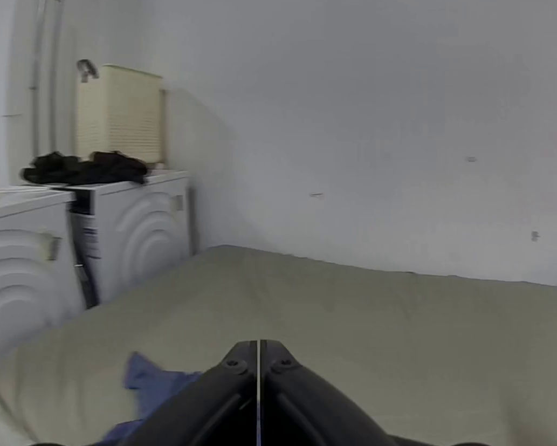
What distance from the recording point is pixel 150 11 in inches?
42.78

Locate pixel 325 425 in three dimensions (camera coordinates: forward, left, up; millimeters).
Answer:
(63, -12, -48)

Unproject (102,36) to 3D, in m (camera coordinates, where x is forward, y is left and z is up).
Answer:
(1.093, 0.805, 0.865)

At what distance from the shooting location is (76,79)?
113.1cm

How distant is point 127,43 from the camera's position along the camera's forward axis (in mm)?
1118

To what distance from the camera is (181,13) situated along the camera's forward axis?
1105mm

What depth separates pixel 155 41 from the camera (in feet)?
3.709

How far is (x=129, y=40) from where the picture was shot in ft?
3.658

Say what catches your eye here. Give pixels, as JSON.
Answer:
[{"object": "shirt", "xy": [152, 378]}]

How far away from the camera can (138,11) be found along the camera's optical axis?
108.0 centimetres

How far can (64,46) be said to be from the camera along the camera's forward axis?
1073 mm
